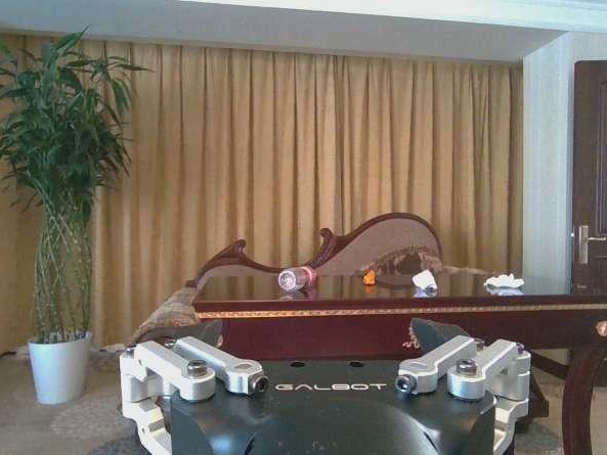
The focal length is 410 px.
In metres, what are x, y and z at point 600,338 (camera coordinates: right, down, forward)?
(0.838, 0.316, 1.138)

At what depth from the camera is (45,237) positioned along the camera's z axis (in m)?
2.234

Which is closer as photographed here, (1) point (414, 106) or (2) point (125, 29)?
(2) point (125, 29)

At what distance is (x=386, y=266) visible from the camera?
7.895ft

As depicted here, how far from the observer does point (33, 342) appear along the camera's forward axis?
2.176 metres

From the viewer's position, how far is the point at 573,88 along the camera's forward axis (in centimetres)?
254.4

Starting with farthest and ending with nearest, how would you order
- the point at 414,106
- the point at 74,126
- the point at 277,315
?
1. the point at 414,106
2. the point at 74,126
3. the point at 277,315

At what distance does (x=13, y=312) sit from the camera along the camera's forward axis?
2.884 meters

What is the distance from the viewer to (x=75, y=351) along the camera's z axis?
224.7cm

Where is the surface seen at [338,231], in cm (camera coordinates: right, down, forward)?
(27.4, 3.2, 320.3)

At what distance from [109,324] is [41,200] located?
1030mm

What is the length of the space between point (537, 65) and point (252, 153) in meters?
2.160

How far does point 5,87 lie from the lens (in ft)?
7.066

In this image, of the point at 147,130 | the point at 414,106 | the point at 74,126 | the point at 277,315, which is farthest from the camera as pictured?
the point at 414,106

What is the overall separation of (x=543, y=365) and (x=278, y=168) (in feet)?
7.725

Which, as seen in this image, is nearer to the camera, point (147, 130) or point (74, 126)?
point (74, 126)

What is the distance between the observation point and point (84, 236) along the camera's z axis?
2.358 metres

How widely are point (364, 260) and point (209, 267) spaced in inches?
38.96

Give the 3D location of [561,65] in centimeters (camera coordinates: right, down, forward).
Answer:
(169.6, -106.4, 267.1)

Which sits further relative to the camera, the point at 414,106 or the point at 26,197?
the point at 414,106

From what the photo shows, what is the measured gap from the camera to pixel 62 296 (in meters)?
2.438

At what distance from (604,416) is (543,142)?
5.708 feet

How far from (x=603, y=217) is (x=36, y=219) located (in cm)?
380.1
